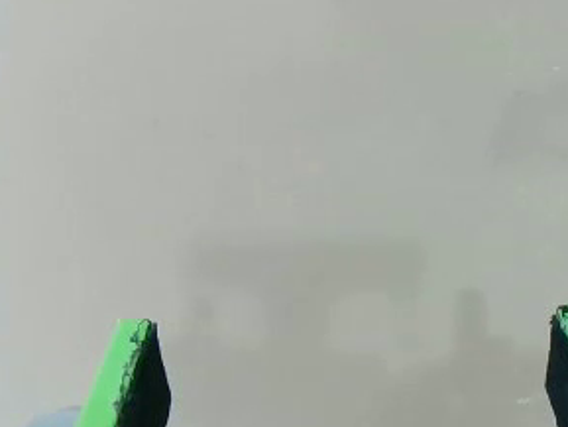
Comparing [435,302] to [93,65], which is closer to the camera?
[435,302]

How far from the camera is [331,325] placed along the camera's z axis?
0.829 feet

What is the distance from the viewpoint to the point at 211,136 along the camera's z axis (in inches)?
10.32

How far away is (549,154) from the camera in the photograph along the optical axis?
23.6cm

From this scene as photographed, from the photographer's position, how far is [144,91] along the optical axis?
268mm

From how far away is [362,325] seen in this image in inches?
9.85

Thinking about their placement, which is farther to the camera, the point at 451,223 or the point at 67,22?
the point at 67,22

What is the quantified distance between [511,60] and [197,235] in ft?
0.429

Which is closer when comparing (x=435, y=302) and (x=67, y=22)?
(x=435, y=302)

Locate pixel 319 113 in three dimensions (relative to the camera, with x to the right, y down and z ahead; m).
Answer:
(0.012, -0.036, 0.254)

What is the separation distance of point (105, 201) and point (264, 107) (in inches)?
2.85

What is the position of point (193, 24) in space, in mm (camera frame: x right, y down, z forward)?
(-36, -71, 264)

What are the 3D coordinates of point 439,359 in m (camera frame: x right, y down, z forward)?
(0.054, 0.052, 0.244)

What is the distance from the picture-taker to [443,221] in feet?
0.801

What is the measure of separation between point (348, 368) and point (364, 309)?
22 mm

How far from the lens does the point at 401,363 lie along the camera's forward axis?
24.7cm

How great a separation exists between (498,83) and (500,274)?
67mm

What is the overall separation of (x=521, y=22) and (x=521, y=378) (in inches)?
5.03

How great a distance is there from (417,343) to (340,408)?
0.121 feet

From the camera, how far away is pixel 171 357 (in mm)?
266

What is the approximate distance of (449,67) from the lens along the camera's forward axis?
0.244 m
